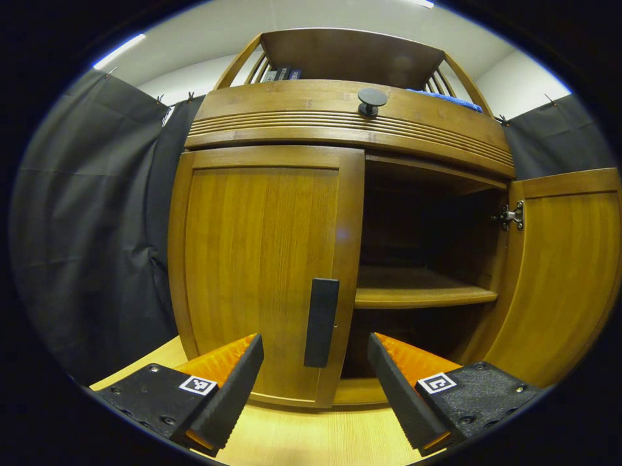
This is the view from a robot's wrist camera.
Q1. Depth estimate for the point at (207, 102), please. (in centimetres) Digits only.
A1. 25.6

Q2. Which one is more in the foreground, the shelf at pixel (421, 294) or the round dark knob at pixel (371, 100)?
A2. round dark knob

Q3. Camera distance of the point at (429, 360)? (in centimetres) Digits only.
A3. 8.5

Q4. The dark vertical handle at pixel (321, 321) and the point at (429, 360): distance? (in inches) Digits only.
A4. 5.7

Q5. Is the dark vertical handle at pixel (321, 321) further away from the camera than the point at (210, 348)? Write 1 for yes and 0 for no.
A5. 0

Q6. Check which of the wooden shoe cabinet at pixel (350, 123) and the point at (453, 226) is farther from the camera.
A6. point at (453, 226)

